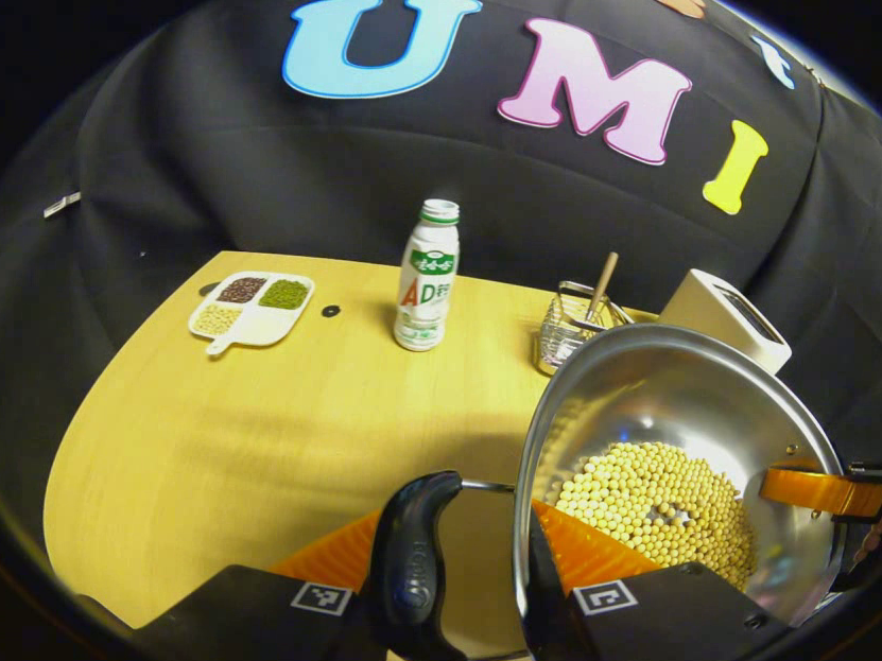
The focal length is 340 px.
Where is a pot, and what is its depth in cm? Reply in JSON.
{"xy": [688, 431], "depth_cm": 22.4}
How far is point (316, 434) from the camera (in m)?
0.307
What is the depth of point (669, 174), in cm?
51.7
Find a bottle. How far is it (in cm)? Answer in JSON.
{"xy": [426, 277], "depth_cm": 35.4}
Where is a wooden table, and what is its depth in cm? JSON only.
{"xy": [230, 441], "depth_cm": 27.1}
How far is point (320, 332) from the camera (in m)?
0.421
